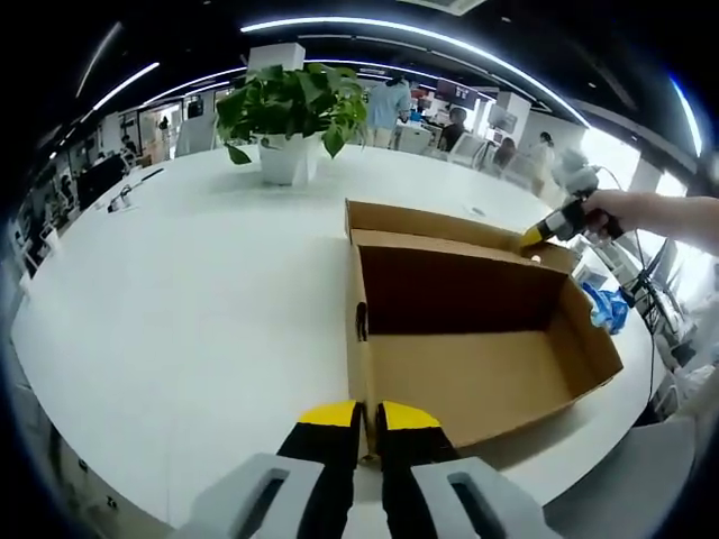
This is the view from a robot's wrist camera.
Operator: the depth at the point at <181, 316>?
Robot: That's 21.1 cm.
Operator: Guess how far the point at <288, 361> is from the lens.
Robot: Estimated at 20.6 cm.
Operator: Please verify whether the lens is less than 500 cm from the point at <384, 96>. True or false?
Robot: True
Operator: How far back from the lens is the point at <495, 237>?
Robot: 34.3 cm, roughly.
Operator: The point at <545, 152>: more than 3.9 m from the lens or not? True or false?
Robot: False
